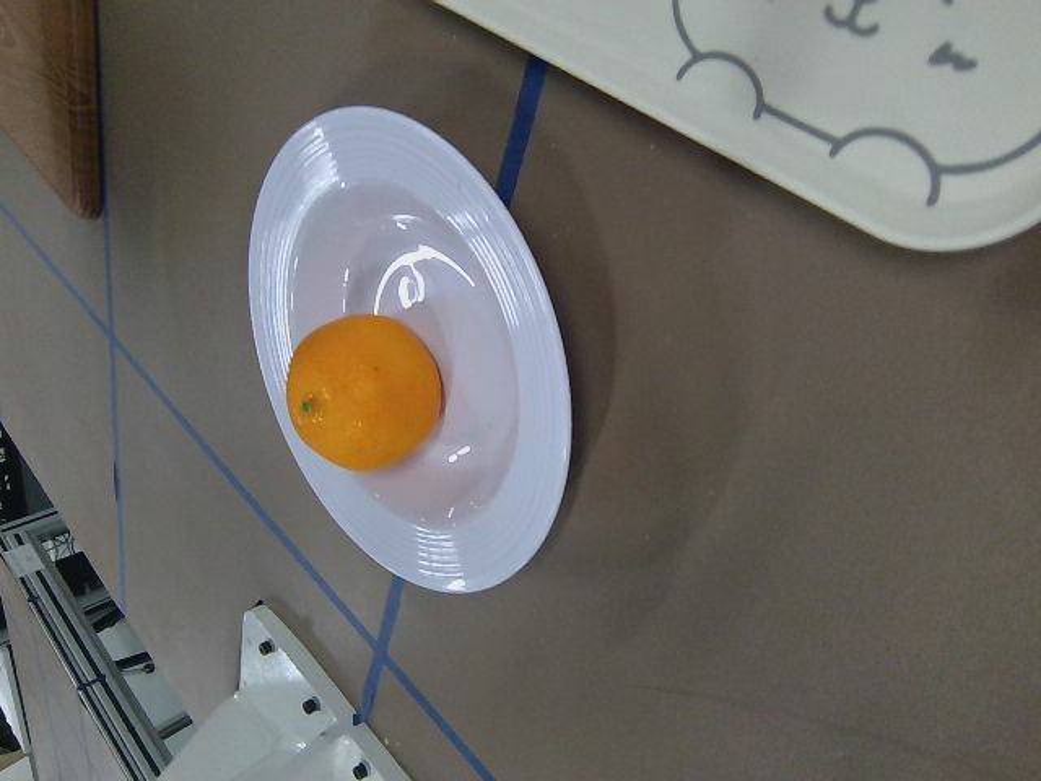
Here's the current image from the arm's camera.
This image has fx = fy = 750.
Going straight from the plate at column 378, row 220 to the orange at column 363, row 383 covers 7.5 cm.
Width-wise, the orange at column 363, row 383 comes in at 7.0 cm.
